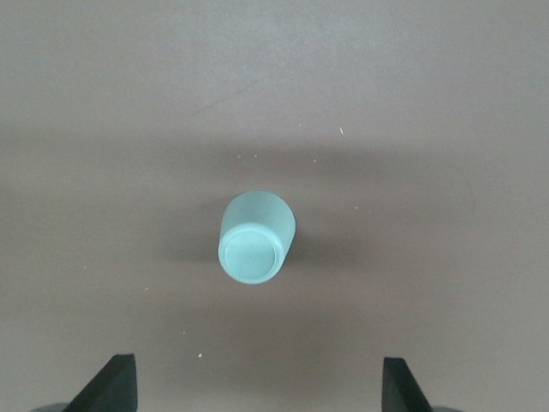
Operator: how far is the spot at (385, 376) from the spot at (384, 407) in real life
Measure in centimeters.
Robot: Straight line: 1.5 centimeters.
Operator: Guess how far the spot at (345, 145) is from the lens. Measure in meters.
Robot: Its depth is about 0.411 meters.
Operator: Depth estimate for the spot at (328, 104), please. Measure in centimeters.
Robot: Approximately 40.1 centimeters.
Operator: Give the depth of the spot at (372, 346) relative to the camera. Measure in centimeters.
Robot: About 47.1 centimeters.
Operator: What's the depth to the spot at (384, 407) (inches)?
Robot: Roughly 5.8 inches.
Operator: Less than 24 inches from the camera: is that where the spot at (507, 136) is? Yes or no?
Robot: Yes
